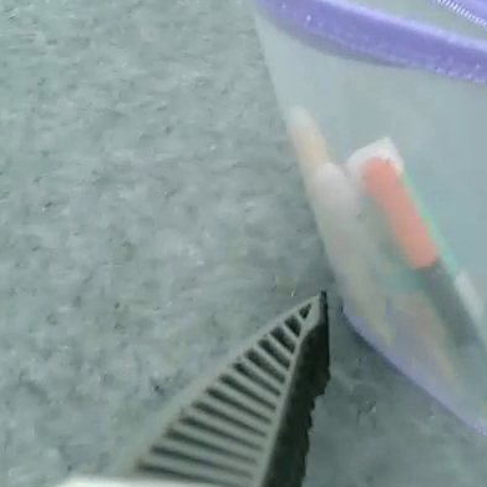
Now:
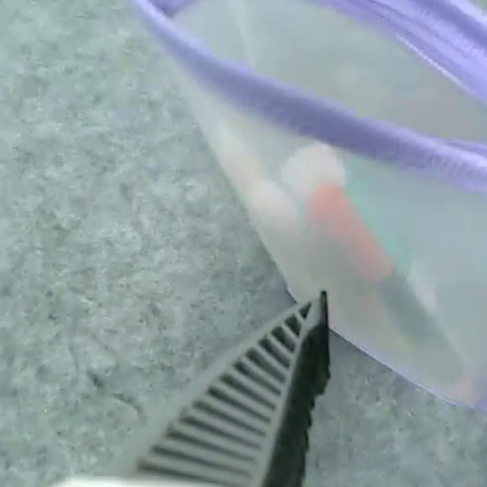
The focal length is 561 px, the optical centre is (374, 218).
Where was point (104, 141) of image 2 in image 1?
[172, 167]
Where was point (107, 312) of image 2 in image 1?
[170, 323]
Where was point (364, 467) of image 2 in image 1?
out of view
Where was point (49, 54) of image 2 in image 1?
[127, 91]
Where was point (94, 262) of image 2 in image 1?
[159, 276]
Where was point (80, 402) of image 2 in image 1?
[141, 409]
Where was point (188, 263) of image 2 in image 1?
[248, 278]
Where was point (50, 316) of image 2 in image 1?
[117, 327]
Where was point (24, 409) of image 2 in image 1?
[89, 414]
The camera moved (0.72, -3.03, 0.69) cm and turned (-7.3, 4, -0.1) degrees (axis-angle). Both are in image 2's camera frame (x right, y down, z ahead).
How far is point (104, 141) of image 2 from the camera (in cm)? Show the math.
Match in image 1: (172, 167)
Lens distortion: small
Corrected for the turn = (172, 167) rotated by (7.3, -4, 0.1) degrees = (122, 91)
Disparity in y = 91 − 141 = -50 px
Pixels from centre = 91 − 218 = -127 px
Depth = (focal length × move down − pixels from centre × move ahead) ÷ disparity = (561 × (-3.03) − (-127) × 0.69) ÷ (-50) = (-1699.83 − (-87.63)) ÷ (-50) = -1612.2 ÷ (-50) = 32.2 cm
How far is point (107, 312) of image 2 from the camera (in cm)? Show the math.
Match in image 1: (170, 323)
Lens distortion: small
Corrected for the turn = (170, 323) rotated by (7.3, -4, 0.1) degrees = (128, 252)
Disparity in y = 252 − 312 = -60 px
Pixels from centre = 252 − 218 = 34 px
Depth = (focal length × move down − pixels from centre × move ahead) ÷ disparity = (561 × (-3.03) − 34 × 0.69) ÷ (-60) = (-1699.83 − 23.46) ÷ (-60) = -1723.29 ÷ (-60) = 28.7 cm
